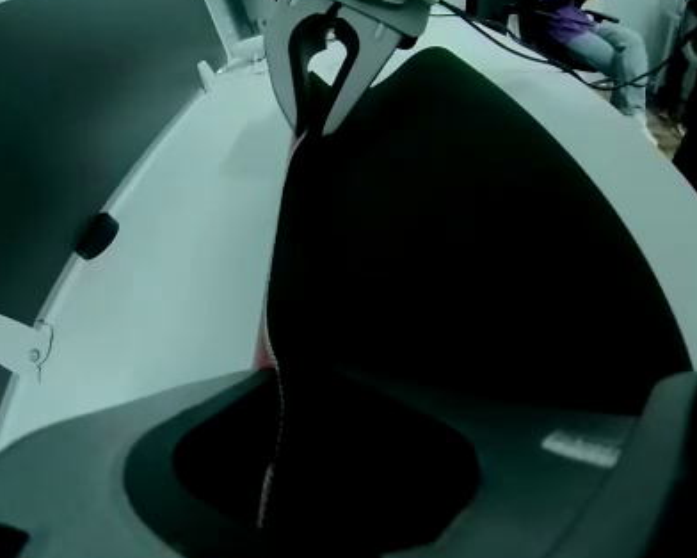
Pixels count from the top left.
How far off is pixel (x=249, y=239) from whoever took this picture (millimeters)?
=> roughly 177 millimetres
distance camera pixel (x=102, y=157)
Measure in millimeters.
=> roughly 190 millimetres
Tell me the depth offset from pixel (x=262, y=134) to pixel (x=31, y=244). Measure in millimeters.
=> roughly -131 millimetres
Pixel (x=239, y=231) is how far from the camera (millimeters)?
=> roughly 181 millimetres
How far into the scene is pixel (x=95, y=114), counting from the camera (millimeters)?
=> roughly 169 millimetres
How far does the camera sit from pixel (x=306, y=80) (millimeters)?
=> roughly 170 millimetres
